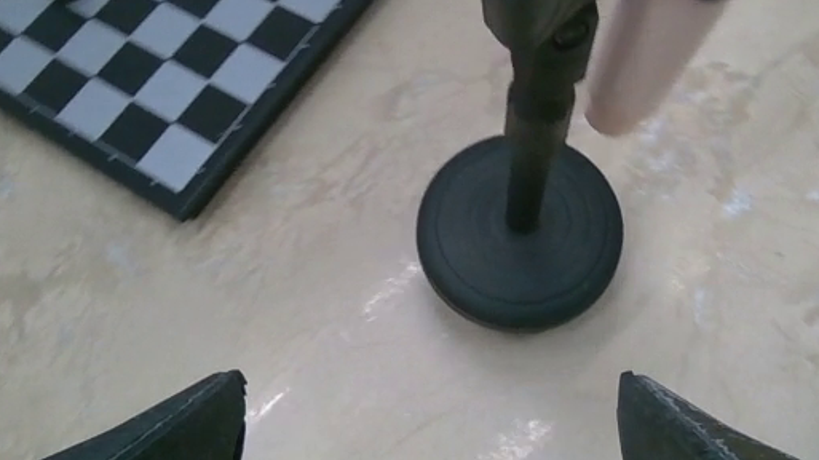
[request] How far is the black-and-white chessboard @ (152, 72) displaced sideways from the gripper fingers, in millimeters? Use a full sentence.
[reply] In the left-right direction, the black-and-white chessboard @ (152, 72) is displaced from the claw by 195 millimeters left.
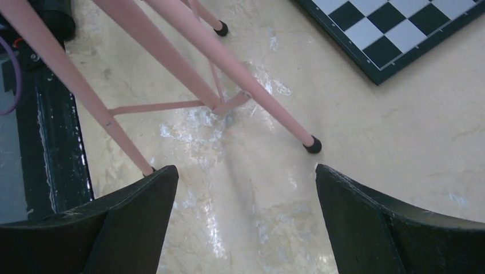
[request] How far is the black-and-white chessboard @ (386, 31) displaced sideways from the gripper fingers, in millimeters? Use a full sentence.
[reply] In the left-right direction, the black-and-white chessboard @ (386, 31) is displaced from the claw by 184 millimeters right.
